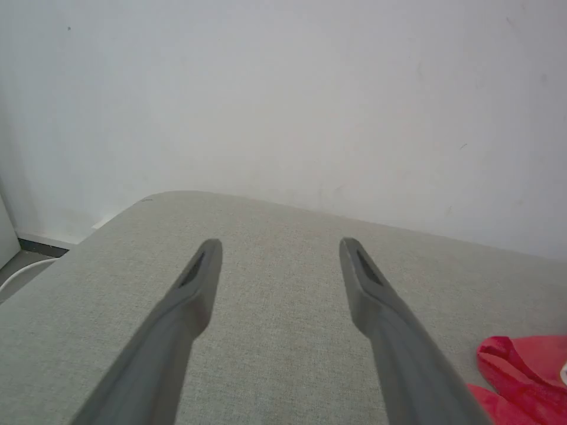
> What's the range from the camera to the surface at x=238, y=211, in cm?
The surface at x=238, y=211 is at a depth of 42.9 centimetres.
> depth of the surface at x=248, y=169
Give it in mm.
Relative to the camera, the surface at x=248, y=169 sits at a depth of 612 millimetres.
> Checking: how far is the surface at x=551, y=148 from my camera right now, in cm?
The surface at x=551, y=148 has a depth from the camera of 49.0 centimetres.
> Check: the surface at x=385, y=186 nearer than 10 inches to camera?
no
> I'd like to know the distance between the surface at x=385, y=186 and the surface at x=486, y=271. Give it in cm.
The surface at x=486, y=271 lies at a distance from the surface at x=385, y=186 of about 26.3 centimetres.
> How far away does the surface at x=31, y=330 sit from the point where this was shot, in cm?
The surface at x=31, y=330 sits 23.0 centimetres from the camera.
